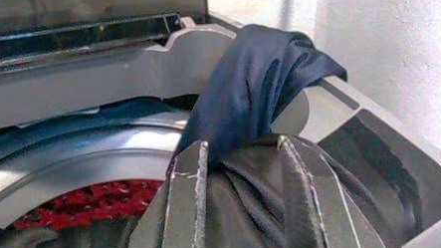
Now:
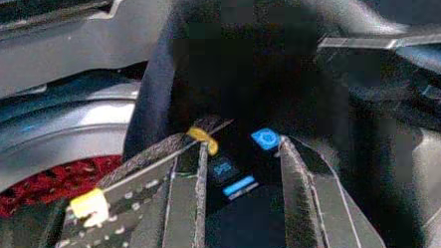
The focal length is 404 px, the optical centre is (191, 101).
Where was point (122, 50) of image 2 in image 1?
[173, 81]
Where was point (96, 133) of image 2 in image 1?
[137, 157]
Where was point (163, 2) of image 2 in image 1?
[217, 41]
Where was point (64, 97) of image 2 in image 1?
[113, 119]
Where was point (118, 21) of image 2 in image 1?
[173, 54]
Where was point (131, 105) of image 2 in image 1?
[176, 133]
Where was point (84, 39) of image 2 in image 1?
[138, 68]
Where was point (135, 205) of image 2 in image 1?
hidden
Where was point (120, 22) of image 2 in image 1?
[175, 55]
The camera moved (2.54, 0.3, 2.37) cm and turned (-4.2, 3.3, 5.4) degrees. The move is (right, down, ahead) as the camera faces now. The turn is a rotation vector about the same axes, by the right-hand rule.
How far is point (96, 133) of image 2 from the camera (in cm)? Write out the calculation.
Same point in image 1: (137, 157)
Lens distortion: small
Without the rotation = (137, 157) rotated by (4.2, -3.3, -5.4) degrees = (118, 133)
Parallax in x = 118 - 96 = 22 px
Pixels from centre = 118 - 191 = -73 px
Depth = (focal length × move right - pixels from centre × move ahead) / parallax = (404 × 2.54 - (-73) × 2.37) / 22 = (1026.16 - (-173.01)) / 22 = 1199.17 / 22 = 54.5 cm
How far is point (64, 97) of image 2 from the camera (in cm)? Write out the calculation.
Same point in image 1: (113, 119)
Lens distortion: small
Without the rotation = (113, 119) rotated by (4.2, -3.3, -5.4) degrees = (89, 98)
Parallax in x = 89 - 64 = 25 px
Pixels from centre = 89 - 191 = -102 px
Depth = (focal length × move right - pixels from centre × move ahead) / parallax = (404 × 2.54 - (-102) × 2.37) / 25 = (1026.16 - (-241.74)) / 25 = 1267.9 / 25 = 50.7 cm
